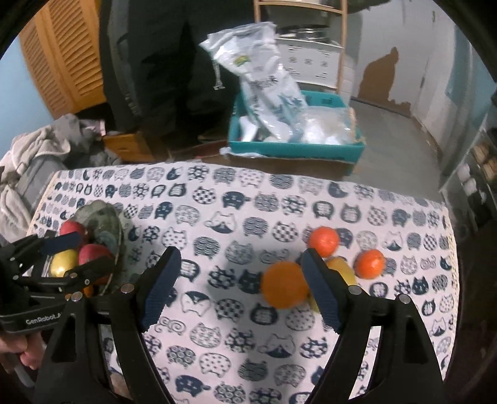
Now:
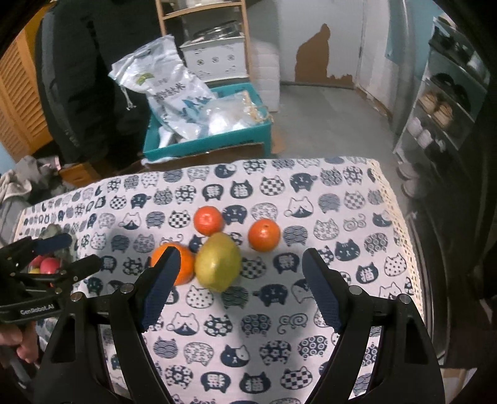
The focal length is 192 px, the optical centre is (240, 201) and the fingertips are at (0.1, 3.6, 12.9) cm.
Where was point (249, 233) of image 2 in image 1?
[356, 260]
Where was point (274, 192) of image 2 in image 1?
[377, 222]
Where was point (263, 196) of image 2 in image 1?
[368, 224]
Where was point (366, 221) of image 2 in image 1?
[436, 263]
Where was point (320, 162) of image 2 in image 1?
[412, 201]
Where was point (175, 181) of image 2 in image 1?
[284, 189]
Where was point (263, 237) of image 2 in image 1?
[374, 267]
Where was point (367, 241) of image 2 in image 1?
[434, 281]
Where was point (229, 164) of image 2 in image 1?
[342, 184]
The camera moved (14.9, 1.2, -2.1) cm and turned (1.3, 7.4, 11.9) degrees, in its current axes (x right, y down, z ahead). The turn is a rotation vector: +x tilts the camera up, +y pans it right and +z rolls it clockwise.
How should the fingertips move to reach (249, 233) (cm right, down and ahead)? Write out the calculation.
Same point in image 1: (356, 260)
Lens distortion: too large to triangulate
Depth ≈ 26.9 cm
Right of the camera = (x - centre x) · depth / focal length = (249 - 240) · 26.9 / 192 = 1.3 cm
Down from the camera = (y - centre y) · depth / focal length = (233 - 201) · 26.9 / 192 = 4.5 cm
From the fingertips = (right, down, depth) - fingertips = (1.3, 4.5, 26.9) - (0.1, 3.6, 12.9) = (1.2, 0.9, 14.0) cm
Would the fingertips close on that exact spot? no
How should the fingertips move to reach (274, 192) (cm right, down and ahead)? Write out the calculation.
Same point in image 1: (377, 222)
Lens distortion: too large to triangulate
Depth ≈ 32.0 cm
Right of the camera = (x - centre x) · depth / focal length = (274 - 240) · 32.0 / 192 = 5.7 cm
Down from the camera = (y - centre y) · depth / focal length = (192 - 201) · 32.0 / 192 = -1.5 cm
From the fingertips = (right, down, depth) - fingertips = (5.7, -1.5, 32.0) - (0.1, 3.6, 12.9) = (5.6, -5.1, 19.1) cm
Would the fingertips close on that exact spot? no
